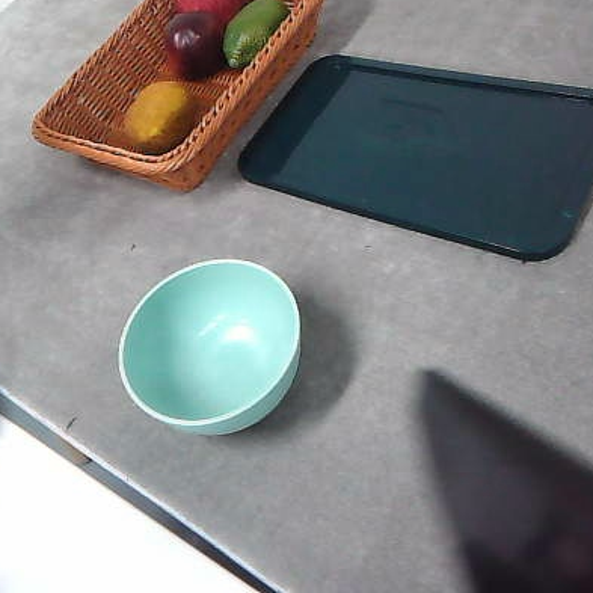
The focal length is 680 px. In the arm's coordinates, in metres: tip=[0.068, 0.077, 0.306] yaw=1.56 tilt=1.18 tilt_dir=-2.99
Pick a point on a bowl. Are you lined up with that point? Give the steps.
Bowl: at (212, 344)
Where the gripper would land, going straight down: below the picture
Offset right in the picture ≈ -0.100 m
Offset up in the picture ≈ 0.212 m
Picture right, in the arm's axes = (cos(yaw), sin(yaw)) = (cos(1.56), sin(1.56)) = (0.011, 1.000)
Picture up, in the arm's axes = (-sin(yaw), cos(yaw)) = (-1.000, 0.011)
Move = offset right × picture right + offset up × picture up = -0.100 × (0.011, 1.000) + 0.212 × (-1.000, 0.011) = (-0.213, -0.098) m
Target = tip + move = (0.068, 0.077) + (-0.213, -0.098) = (-0.145, -0.021) m
Distance to move = √((-0.213)² + (-0.098)²) = 0.234 m
Lined up (within 0.02 m)? 0.234 ≥ 0.02, so no
